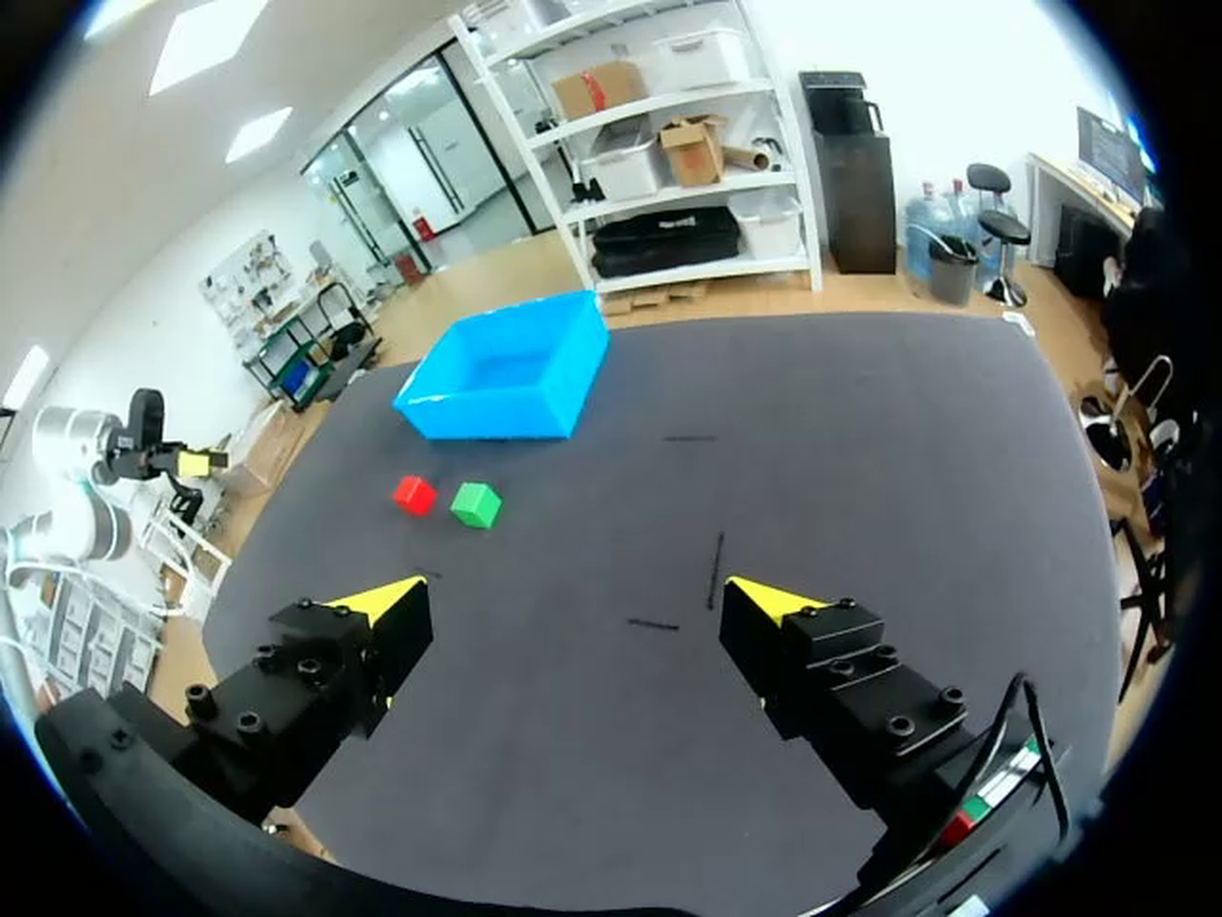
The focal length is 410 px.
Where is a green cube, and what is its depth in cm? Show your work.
Pixel: (478, 507)
Edge pixels: (455, 493), (498, 515)
Size in pixels = sqrt((498 - 455)^2 + (515 - 493)^2) = 48 px
Actual size ≈ 4.5 cm
Distance from the camera = focal length * actual size / size in pixels = 410 * 4.5 / 48 = 38.4 cm
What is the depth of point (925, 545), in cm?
20.0
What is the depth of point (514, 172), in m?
3.103
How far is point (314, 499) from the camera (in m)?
0.528
